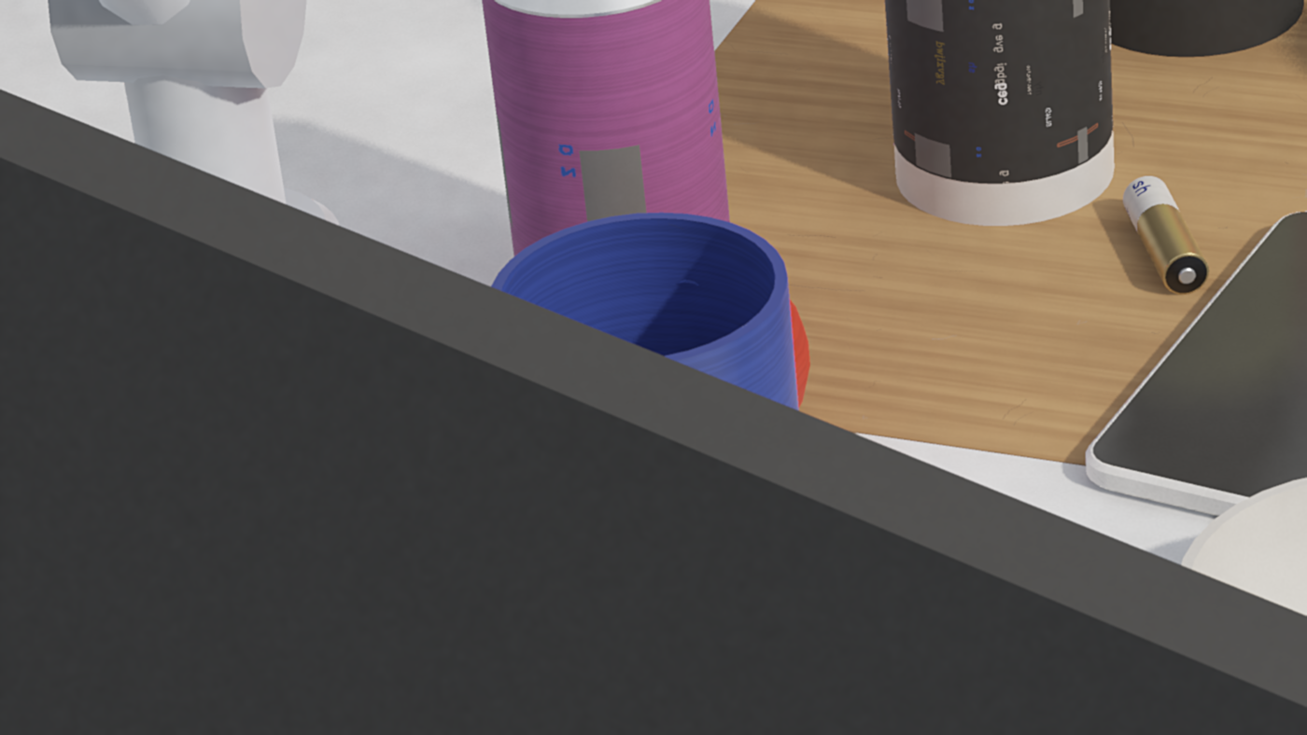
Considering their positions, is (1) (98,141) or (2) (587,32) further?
(2) (587,32)

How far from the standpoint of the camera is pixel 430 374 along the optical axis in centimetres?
70.6

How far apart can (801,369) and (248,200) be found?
33.1cm

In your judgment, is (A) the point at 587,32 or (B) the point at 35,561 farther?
(A) the point at 587,32

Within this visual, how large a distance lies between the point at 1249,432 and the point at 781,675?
0.406m

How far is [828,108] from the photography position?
4.114 feet

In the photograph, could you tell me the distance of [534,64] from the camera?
1.078m

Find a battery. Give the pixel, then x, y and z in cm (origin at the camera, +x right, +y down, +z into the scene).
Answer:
[1165, 235], at (15.4, -4.0, 113.6)

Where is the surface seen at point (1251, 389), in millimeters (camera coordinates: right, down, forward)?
(170, 6, 1070)

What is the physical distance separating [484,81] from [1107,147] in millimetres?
230

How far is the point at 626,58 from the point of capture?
1073 millimetres

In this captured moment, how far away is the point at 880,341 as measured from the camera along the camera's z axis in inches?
44.31

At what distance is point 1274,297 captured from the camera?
1.111 m

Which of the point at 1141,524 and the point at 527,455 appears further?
the point at 1141,524

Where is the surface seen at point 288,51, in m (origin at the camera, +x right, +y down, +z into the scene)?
(-0.108, -0.093, 1.109)

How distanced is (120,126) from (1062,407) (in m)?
0.375

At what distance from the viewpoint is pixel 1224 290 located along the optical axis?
1.117 metres

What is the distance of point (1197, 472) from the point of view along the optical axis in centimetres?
103.7
